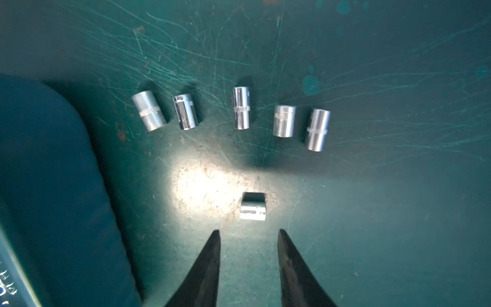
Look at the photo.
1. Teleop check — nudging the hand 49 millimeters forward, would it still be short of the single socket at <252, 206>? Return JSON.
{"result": false}
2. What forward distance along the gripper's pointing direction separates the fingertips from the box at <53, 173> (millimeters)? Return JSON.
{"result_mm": 14}
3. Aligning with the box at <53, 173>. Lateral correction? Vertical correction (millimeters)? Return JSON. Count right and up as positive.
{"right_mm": -104, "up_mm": 36}
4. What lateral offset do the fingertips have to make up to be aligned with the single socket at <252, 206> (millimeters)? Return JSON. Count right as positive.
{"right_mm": 5}
